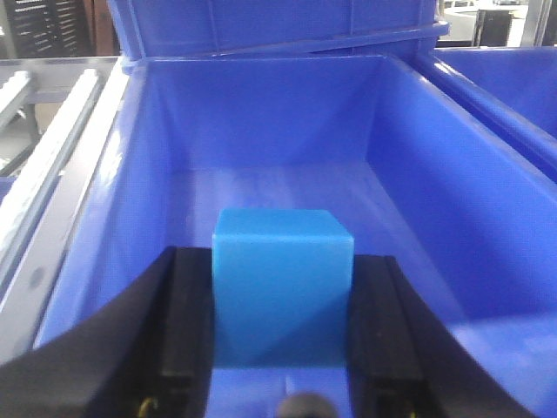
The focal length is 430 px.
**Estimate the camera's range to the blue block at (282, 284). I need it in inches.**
4.0 in

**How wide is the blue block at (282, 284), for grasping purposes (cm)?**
3.2 cm

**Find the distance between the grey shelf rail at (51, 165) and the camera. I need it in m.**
0.705 m

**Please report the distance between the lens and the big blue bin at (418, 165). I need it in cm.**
52.4 cm

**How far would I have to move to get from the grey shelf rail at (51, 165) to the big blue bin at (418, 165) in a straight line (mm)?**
563 mm

